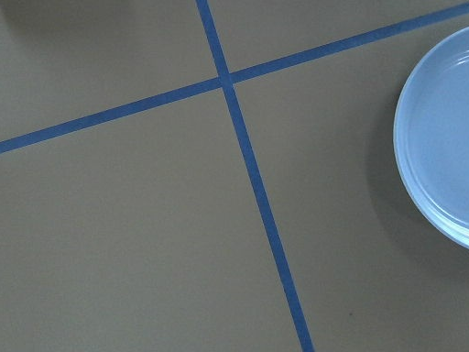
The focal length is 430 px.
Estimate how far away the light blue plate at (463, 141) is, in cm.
36.2
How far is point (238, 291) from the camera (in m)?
0.373
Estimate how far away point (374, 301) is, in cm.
37.4
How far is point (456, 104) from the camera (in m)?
0.379
